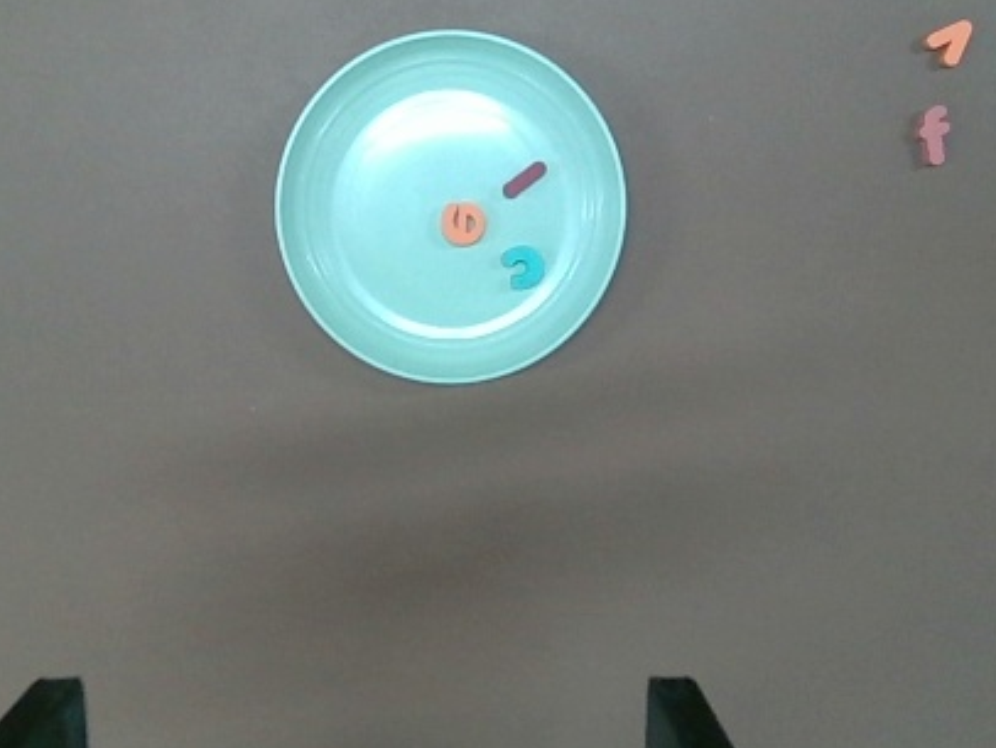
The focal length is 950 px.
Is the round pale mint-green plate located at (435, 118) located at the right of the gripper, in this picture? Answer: yes
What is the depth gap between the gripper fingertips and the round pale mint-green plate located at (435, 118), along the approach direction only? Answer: 39.5 centimetres
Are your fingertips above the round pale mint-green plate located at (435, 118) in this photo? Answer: no
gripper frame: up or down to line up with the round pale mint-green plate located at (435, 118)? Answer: up
